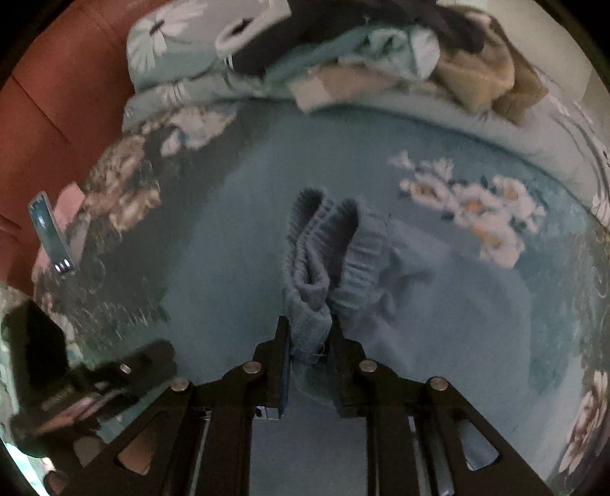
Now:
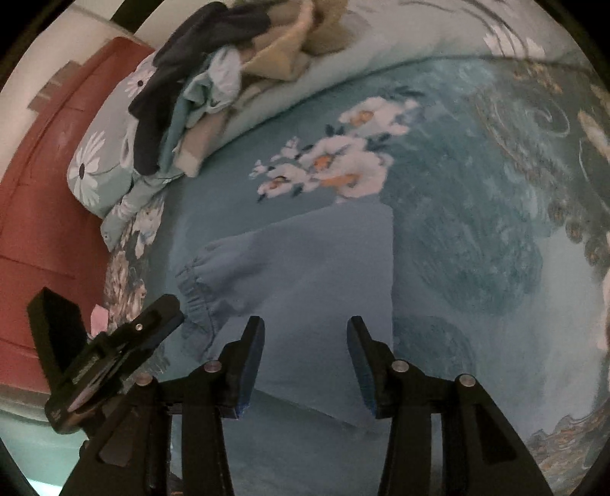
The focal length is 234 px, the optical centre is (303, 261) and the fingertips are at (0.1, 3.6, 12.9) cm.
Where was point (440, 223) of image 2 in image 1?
[536, 317]
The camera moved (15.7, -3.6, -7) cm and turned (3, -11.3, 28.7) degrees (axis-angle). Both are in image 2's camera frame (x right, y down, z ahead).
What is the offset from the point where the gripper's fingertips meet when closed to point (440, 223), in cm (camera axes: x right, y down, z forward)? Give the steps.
Match in image 1: (536, 317)
Lens distortion: too large to triangulate
Depth ≈ 16.5 cm
Right of the camera ≈ 11.1 cm
Down from the camera ≈ -3.1 cm
From the fingertips = (right, down, depth) - fingertips = (11.1, -3.1, 16.5) - (0.1, 3.6, 12.9) = (11.0, -6.7, 3.6) cm
Between the fingers? no
